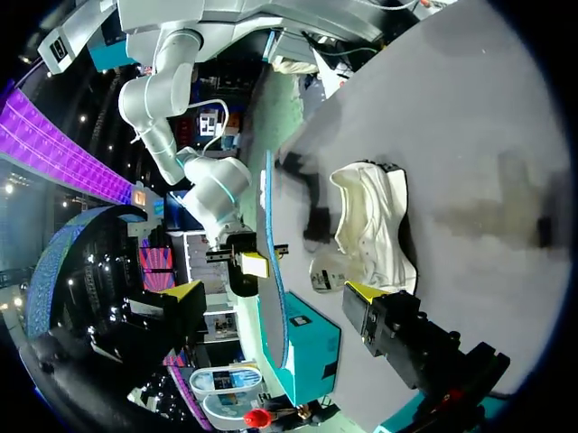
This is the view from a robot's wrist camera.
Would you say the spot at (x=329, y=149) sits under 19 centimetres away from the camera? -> no
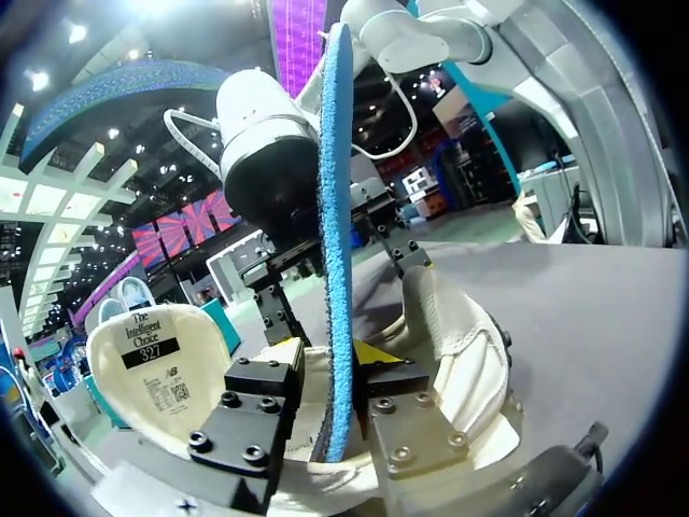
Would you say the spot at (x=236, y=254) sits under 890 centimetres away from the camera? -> yes
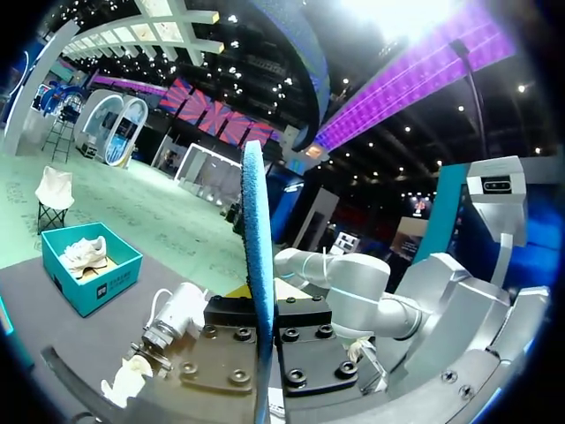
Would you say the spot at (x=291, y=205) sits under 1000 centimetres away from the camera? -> yes
